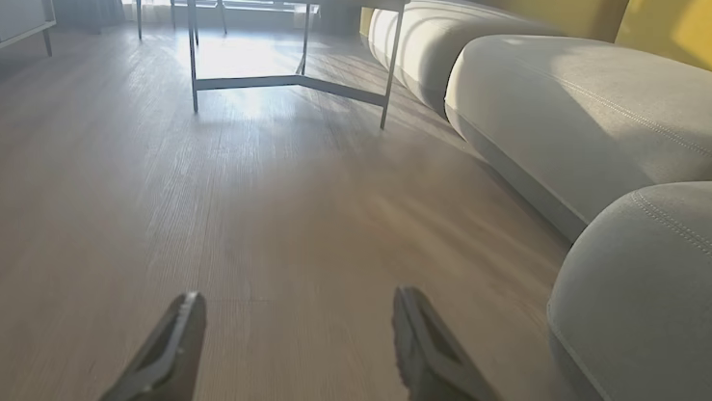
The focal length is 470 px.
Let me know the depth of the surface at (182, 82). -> 80.8 inches
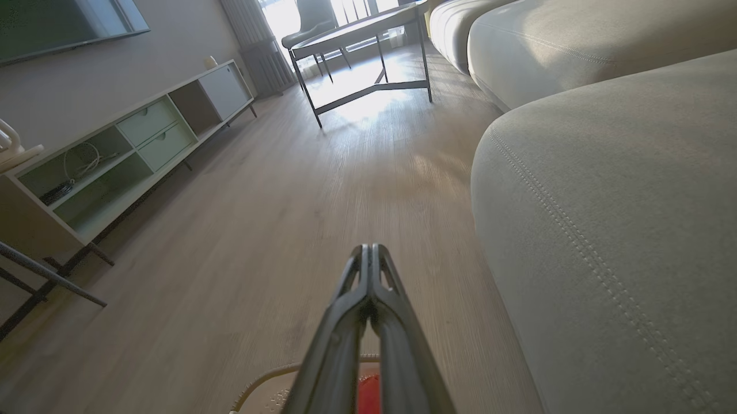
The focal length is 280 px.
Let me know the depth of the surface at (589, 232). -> 9.8 inches
